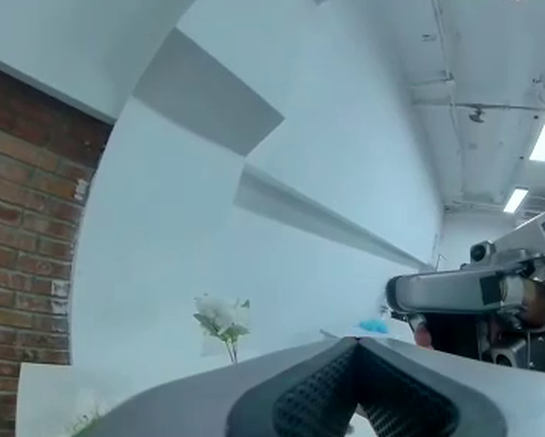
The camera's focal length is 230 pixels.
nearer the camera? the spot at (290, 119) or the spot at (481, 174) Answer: spot at (290, 119)
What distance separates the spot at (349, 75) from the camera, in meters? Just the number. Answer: 1.11
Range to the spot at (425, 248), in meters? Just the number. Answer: 2.87
